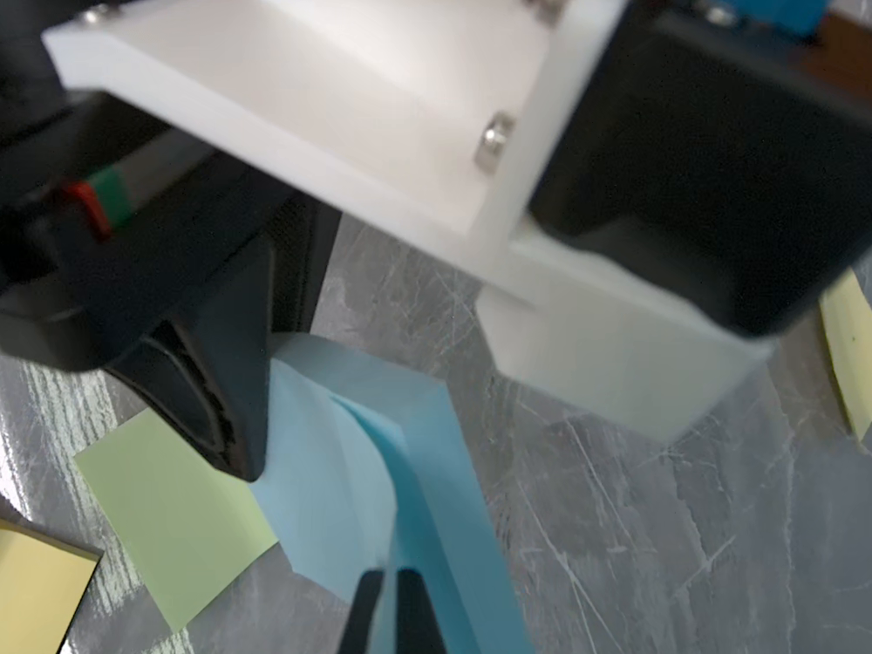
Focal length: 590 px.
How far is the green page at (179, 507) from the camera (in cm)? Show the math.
True span ≈ 7.6 cm
Endpoints: (129, 421), (226, 586)
Span in the image = √((226 − 129)² + (586 − 421)²) = 191 px
Depth = focal length × true span ÷ span in the image = 590 × 7.6 ÷ 191 = 23.5 cm
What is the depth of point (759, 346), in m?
0.063
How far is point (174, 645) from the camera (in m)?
0.251
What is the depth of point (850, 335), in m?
0.350
